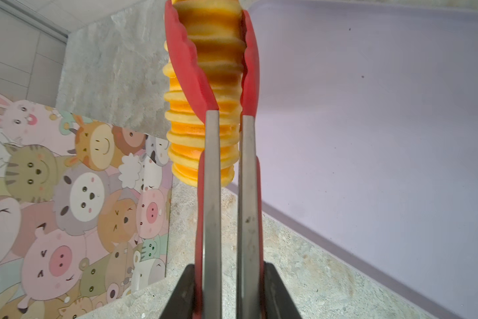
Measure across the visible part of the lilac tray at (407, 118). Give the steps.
True size ~ 28.8 cm
Edge pixels: (404, 6), (404, 297)
Size in the image = 297 - 6 = 291 px
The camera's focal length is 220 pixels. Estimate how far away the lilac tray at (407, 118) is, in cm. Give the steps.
Depth = focal length * true size / size in the image = 220 * 28.8 / 291 = 21.8 cm
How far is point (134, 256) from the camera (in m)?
0.31
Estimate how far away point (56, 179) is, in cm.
22.9
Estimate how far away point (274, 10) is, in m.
0.34
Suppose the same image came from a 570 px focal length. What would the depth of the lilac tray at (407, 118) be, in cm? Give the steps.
Depth = focal length * true size / size in the image = 570 * 28.8 / 291 = 56.4 cm
